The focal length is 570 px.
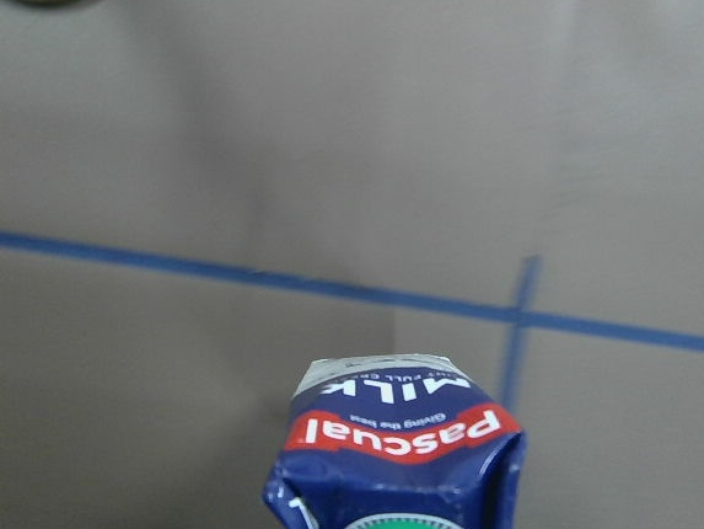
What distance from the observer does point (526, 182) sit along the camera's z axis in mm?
353

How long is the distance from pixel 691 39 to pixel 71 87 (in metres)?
0.386

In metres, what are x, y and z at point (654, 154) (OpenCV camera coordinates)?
(0.188, -0.069, 0.353)

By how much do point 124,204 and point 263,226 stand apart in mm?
86

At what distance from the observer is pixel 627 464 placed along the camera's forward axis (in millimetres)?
348

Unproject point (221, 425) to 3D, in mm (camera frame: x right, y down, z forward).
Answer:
(-79, 97, 347)

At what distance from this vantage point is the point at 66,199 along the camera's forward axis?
354 millimetres

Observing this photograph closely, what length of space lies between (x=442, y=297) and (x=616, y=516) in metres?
0.172

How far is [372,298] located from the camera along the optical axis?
1.153 ft

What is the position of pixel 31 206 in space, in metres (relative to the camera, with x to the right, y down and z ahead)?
(-0.196, -0.036, 0.353)

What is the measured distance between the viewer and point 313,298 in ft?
1.153

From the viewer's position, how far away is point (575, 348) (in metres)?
0.350

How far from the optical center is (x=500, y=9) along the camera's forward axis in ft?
1.168

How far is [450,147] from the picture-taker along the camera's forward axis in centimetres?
35.4

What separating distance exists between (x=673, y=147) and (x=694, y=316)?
0.107 m

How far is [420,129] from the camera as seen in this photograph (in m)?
0.354

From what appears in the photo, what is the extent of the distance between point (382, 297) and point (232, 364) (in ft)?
0.329

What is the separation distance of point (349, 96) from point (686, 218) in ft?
0.731
